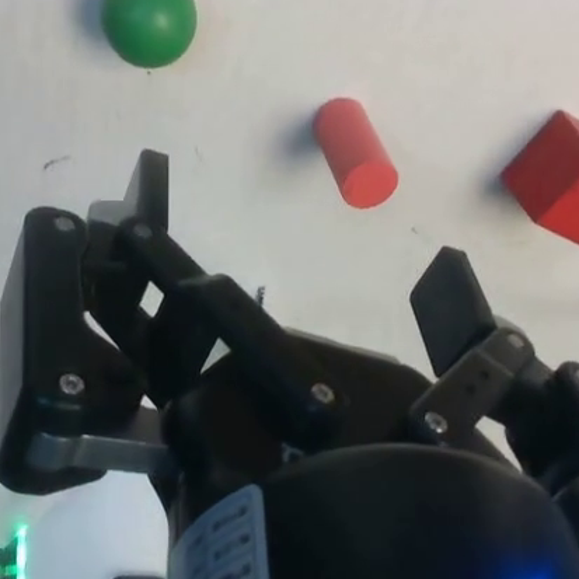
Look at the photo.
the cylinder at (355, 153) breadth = 3 centimetres.
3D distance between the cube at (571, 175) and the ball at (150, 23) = 25 centimetres.
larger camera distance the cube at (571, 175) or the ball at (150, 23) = The cube.
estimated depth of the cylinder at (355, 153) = 42 centimetres.
